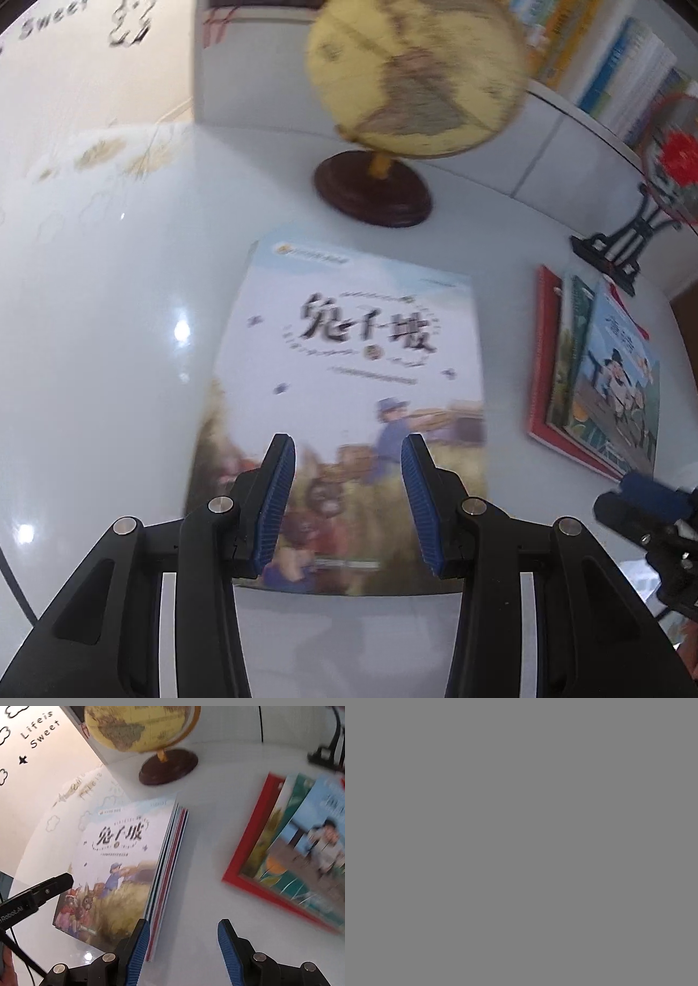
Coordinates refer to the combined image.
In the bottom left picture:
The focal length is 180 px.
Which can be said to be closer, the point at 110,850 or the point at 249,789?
the point at 110,850

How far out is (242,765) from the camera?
0.308m

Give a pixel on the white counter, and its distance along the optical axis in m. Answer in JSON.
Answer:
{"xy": [203, 772], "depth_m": 0.331}

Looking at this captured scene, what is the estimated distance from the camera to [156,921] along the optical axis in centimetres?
19.1

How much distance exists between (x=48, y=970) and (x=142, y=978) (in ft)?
0.723

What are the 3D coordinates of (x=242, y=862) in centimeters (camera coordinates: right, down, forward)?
(8.3, 1.8, 19.7)

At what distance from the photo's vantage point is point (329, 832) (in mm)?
159

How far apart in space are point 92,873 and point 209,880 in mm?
164

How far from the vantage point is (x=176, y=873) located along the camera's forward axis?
228 mm

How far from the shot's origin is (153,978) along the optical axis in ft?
0.532

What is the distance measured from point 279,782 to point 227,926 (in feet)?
0.881

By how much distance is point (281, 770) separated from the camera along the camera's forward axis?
273mm

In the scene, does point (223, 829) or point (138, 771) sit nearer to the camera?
point (223, 829)

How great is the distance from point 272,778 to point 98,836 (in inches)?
12.23

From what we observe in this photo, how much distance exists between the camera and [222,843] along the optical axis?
229mm

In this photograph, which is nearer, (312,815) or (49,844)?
(312,815)

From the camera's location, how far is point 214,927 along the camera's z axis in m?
0.175

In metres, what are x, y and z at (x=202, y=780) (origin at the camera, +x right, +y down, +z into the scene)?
(0.054, -0.128, 0.316)
